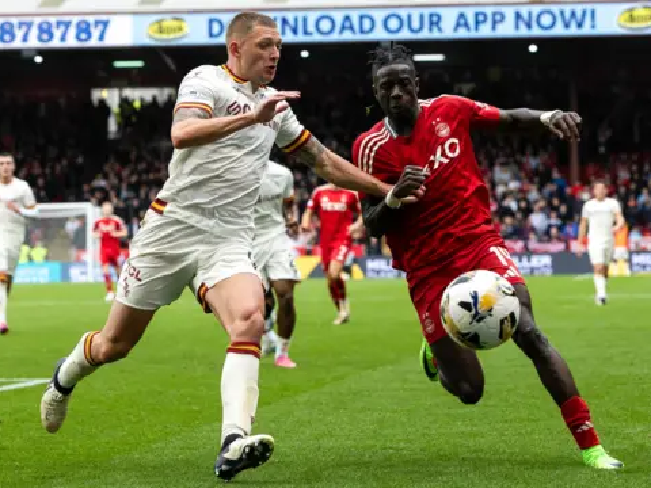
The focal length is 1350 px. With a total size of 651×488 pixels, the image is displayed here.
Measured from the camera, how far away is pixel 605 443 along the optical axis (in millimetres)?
7542

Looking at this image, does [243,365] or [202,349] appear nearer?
[243,365]

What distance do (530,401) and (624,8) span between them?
94.1ft

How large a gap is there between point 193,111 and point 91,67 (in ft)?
131

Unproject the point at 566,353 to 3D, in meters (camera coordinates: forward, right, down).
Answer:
(13.99, 2.49, 1.13)

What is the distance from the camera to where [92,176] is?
1833 inches

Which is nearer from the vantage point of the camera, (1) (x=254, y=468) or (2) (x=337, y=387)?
(1) (x=254, y=468)

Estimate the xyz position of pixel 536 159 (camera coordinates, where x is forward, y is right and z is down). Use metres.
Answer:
(44.49, 6.94, -2.79)

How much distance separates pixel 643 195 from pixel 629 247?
3048 mm

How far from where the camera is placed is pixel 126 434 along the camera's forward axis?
830cm

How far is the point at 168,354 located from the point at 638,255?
80.9 feet

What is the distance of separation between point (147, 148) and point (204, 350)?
3234cm

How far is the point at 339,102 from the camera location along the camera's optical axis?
47279 mm

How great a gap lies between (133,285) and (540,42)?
3626 cm

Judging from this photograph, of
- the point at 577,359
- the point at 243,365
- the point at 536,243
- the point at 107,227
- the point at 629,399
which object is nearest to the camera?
the point at 243,365

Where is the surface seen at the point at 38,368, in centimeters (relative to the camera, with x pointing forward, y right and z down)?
(1310, -277, 120)

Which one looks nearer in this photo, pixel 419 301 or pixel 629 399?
pixel 419 301

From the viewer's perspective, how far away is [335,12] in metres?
37.4

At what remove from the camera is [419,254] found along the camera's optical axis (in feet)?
24.8

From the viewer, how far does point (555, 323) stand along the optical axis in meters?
18.9

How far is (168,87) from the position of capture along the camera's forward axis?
47.7 metres

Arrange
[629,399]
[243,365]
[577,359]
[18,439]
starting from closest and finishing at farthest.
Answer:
[243,365]
[18,439]
[629,399]
[577,359]

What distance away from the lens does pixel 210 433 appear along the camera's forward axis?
8301 millimetres
